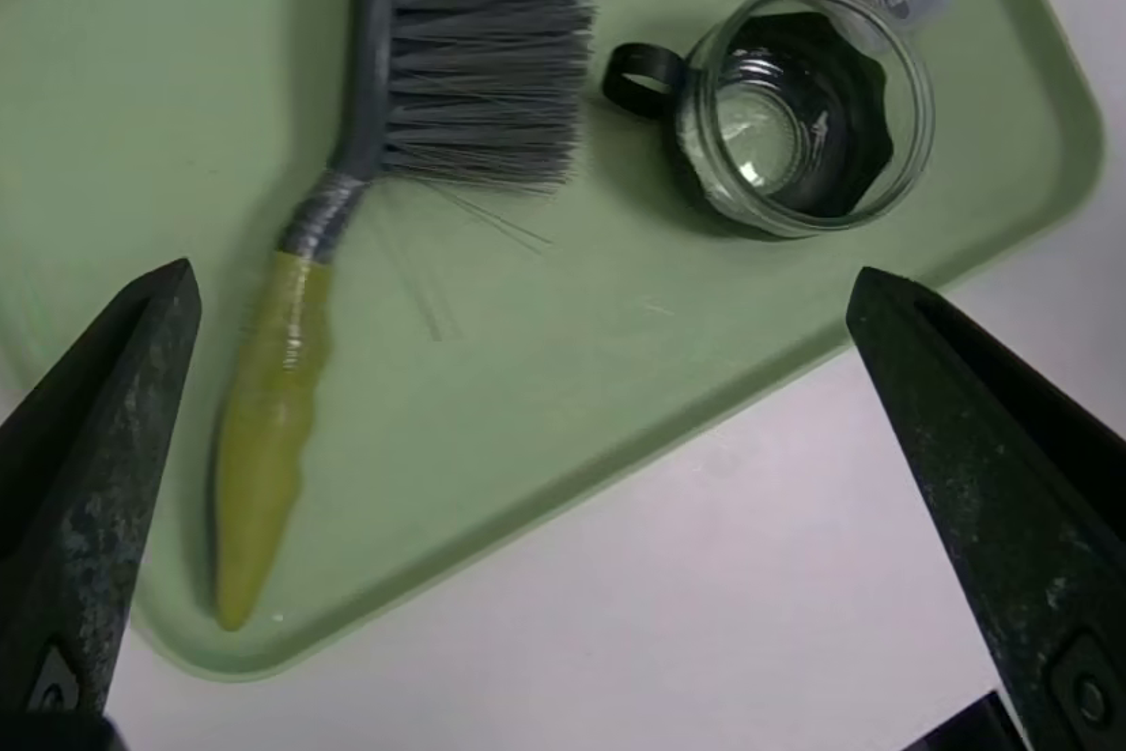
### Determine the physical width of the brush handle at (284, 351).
roughly 2.4 cm

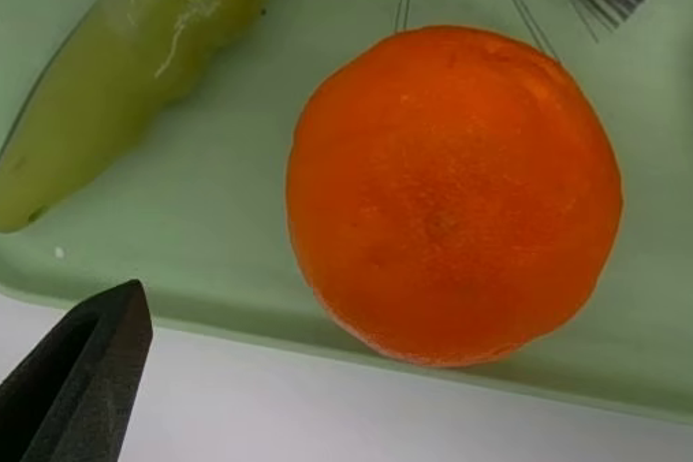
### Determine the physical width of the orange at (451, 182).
roughly 6.7 cm

